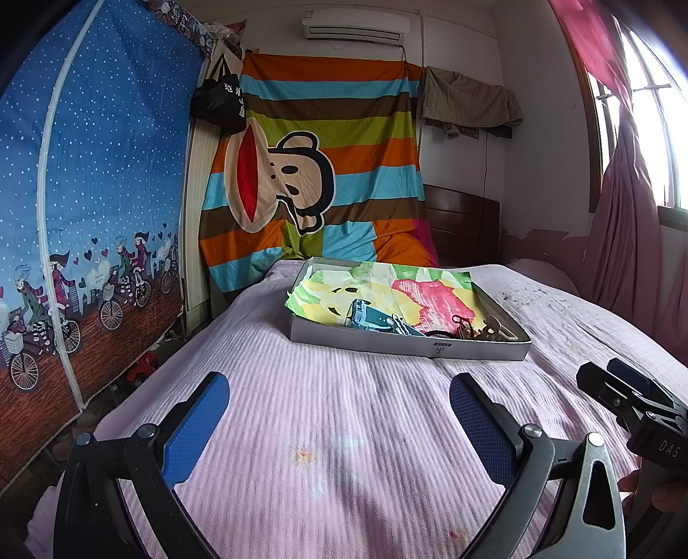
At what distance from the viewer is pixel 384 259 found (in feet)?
4.240

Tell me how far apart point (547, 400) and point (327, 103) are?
1828 millimetres

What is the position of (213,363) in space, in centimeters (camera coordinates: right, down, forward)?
(-11.7, 5.9, 22.1)

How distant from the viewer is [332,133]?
143.5 cm

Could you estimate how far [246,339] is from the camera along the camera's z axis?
0.269 m

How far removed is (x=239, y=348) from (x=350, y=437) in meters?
0.140

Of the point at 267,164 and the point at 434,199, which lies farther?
the point at 434,199

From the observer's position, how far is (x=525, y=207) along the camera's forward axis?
137.6 cm

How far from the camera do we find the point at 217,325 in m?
0.370

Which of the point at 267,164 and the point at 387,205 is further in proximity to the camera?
the point at 387,205

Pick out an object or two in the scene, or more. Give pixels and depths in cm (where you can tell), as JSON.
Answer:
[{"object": "striped cartoon-monkey sheet", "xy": [318, 173], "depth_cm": 145.4}, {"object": "shallow grey box", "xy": [408, 345], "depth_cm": 29.9}, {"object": "tan hair clip", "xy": [494, 328]}, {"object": "blue watch", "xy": [369, 320]}, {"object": "blue fabric wardrobe", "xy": [87, 193]}]

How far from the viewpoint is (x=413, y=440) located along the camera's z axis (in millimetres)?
183

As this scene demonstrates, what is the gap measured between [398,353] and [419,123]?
72.32 inches

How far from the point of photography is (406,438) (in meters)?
0.184

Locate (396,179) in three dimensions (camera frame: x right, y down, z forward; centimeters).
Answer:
(34.4, -73.3, 146.7)

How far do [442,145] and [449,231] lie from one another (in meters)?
0.642

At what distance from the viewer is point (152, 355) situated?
2.873ft

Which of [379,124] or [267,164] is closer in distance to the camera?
[267,164]
